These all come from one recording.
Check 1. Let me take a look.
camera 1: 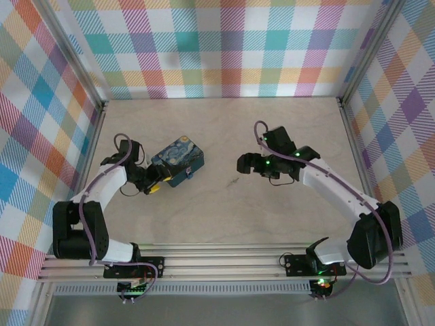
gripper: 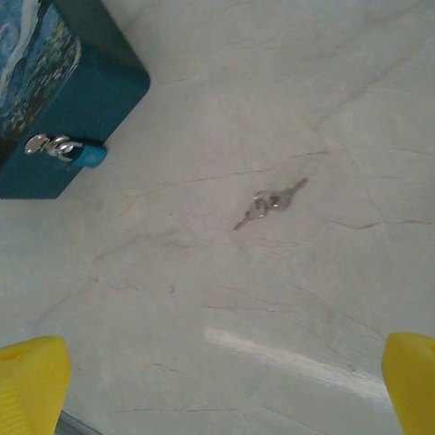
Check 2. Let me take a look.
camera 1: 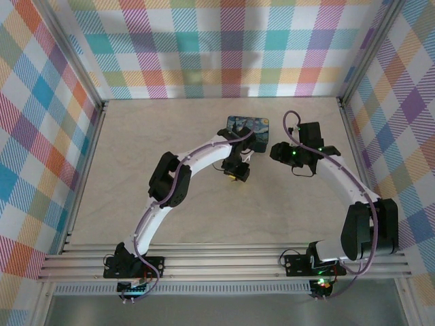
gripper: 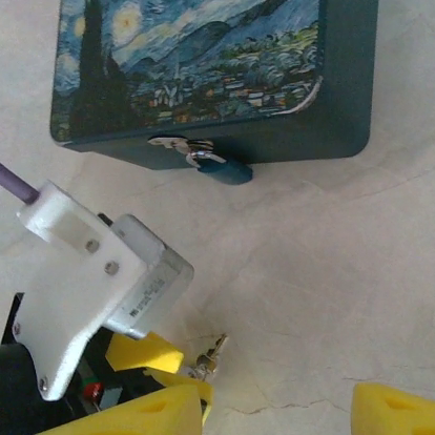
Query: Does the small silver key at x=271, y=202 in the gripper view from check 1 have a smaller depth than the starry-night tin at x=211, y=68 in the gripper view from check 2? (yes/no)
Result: No
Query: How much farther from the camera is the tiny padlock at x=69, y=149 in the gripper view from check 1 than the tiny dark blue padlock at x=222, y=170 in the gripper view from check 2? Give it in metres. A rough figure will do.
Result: 0.06 meters
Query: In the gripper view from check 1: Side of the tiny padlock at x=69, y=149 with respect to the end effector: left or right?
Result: Left
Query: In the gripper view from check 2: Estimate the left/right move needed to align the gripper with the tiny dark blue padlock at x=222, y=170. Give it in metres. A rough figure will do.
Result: Left: 0.03 meters
